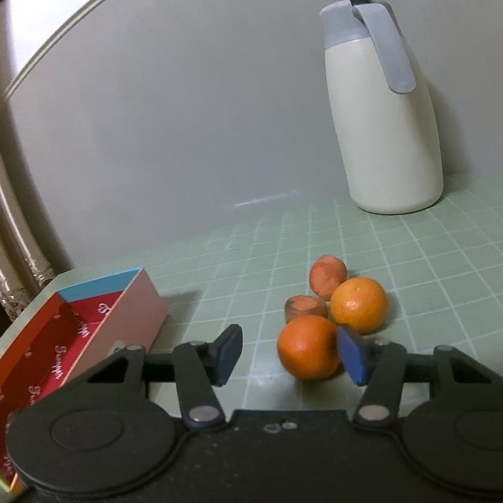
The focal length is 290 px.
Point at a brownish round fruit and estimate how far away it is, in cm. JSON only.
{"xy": [328, 271], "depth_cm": 22.3}
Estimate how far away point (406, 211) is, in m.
0.316
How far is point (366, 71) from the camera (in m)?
0.240
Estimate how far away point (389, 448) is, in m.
0.045
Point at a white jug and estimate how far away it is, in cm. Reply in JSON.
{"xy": [379, 98], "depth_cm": 25.1}
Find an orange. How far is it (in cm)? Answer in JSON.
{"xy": [307, 343], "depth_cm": 15.3}
